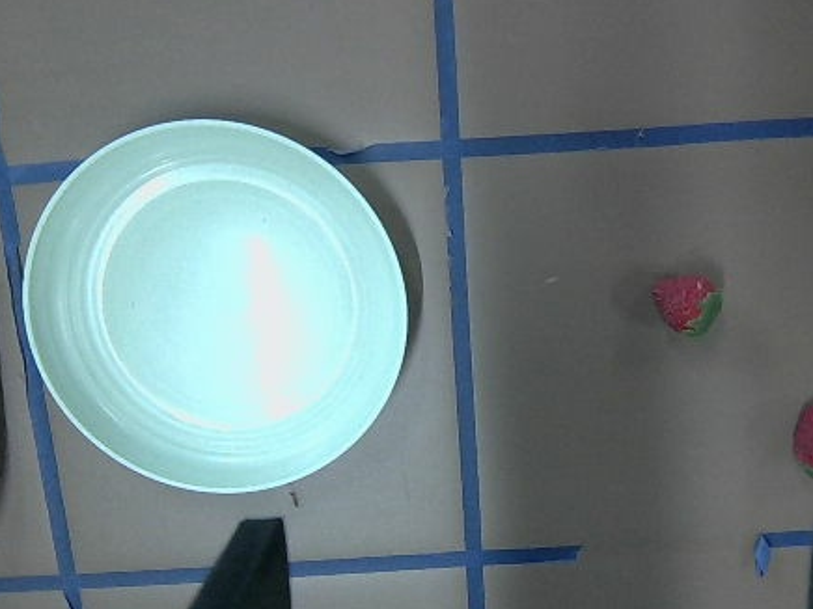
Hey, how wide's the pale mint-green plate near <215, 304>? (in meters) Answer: Maybe 0.198 m.
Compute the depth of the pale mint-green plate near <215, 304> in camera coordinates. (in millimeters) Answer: The depth is 470 mm.
